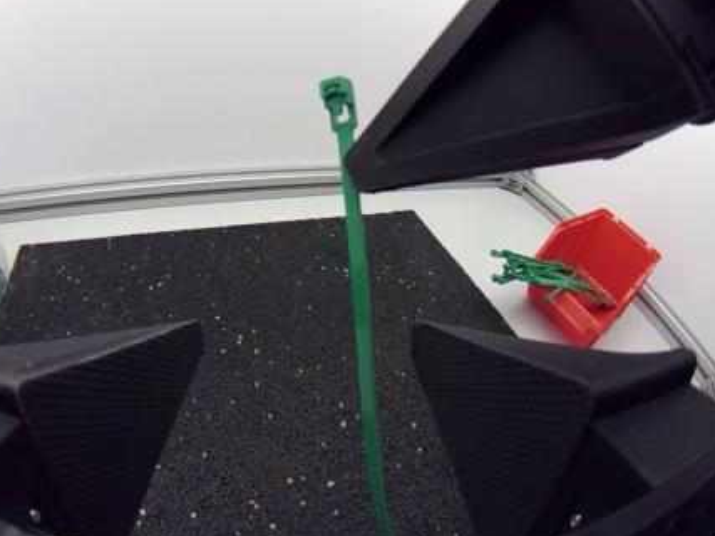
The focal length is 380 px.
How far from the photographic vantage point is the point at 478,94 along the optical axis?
0.226 feet

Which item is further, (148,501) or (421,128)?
(148,501)

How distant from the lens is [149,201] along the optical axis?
501 millimetres

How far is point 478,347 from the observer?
7.5 centimetres

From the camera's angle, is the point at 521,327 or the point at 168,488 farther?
the point at 521,327

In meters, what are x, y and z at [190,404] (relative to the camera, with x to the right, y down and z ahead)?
(-0.141, 0.123, 0.294)

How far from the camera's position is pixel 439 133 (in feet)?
0.25

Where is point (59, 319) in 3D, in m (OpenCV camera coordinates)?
(-0.309, 0.064, 0.308)

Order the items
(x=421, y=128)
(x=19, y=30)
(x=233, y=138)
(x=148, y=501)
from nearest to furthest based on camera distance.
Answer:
(x=421, y=128)
(x=148, y=501)
(x=19, y=30)
(x=233, y=138)

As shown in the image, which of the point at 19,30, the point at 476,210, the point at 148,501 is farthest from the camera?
the point at 476,210

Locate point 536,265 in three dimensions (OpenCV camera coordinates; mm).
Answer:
(232, 2, 452)

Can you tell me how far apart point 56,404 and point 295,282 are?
0.40m

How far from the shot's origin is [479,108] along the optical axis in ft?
0.23

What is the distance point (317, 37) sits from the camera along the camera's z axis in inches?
19.21

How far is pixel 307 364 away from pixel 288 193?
332 millimetres

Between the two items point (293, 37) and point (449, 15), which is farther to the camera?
point (449, 15)

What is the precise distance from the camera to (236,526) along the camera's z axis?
0.23 m

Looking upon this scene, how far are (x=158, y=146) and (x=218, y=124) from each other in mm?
100

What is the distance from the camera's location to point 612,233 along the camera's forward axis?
54.2 centimetres

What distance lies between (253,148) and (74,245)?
31.6cm

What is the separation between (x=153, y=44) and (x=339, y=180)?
370mm

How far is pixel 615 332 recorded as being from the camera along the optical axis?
20.32 inches

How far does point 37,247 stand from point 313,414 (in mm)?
407
